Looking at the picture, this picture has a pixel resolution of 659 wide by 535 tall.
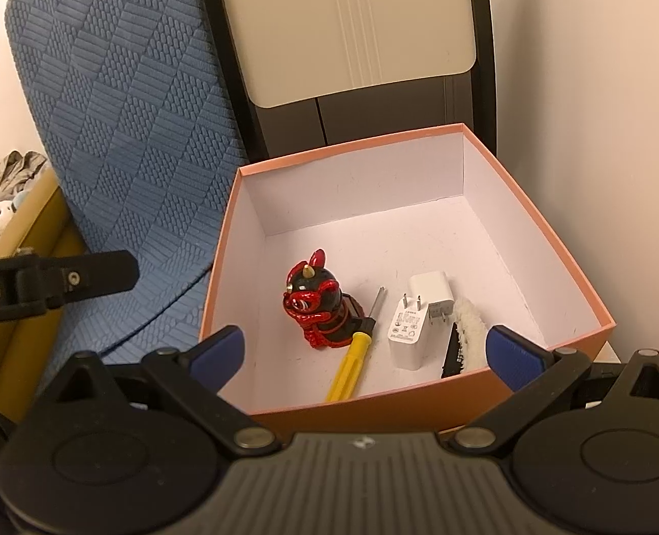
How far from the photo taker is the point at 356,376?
1.141 ft

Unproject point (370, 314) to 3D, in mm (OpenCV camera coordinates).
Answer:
(44, 51, 403)

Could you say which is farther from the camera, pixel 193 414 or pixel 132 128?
pixel 132 128

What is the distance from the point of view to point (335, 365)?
37.1 cm

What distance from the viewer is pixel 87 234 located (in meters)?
0.562

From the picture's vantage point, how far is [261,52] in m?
0.386

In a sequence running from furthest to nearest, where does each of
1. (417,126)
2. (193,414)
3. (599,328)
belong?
(417,126) → (599,328) → (193,414)

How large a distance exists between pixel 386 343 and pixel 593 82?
420 millimetres

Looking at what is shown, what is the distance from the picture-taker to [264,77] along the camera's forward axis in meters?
0.408

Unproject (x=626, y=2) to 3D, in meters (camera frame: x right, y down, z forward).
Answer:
(0.316, -0.283, 0.229)

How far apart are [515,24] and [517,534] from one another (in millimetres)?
692

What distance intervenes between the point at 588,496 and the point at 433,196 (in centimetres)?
50.7

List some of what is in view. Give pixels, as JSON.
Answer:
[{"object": "pink box", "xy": [538, 210]}]

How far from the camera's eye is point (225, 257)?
14.21 inches

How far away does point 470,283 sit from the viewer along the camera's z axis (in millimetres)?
408

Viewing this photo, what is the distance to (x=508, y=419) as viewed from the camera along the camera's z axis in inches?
2.35

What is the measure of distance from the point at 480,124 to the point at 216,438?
1.673 ft

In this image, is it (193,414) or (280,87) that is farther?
(280,87)
